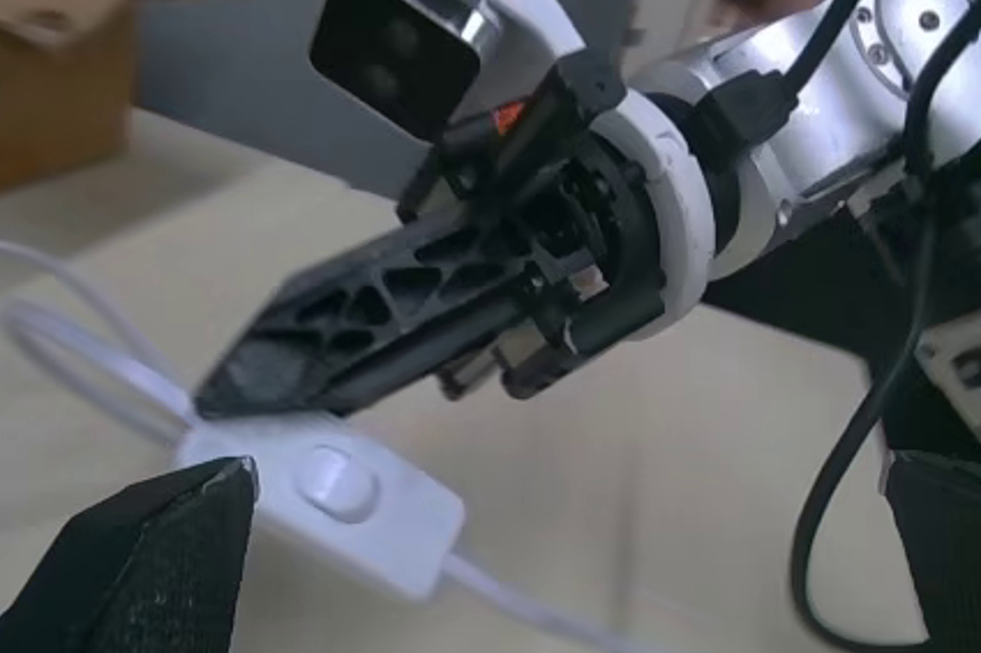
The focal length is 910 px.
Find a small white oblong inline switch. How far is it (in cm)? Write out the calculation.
Pixel: (338, 483)
Opposite edges: (301, 462), (374, 507)
Size in pixels = √((374 - 301)² + (507 - 462)²) = 86 px
True size ≈ 1.6 cm
Distance from the camera = focal length × true size / size in pixels = 910 × 1.6 / 86 = 16.9 cm
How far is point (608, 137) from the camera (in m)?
0.199
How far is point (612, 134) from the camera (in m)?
0.197
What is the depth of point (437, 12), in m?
0.195
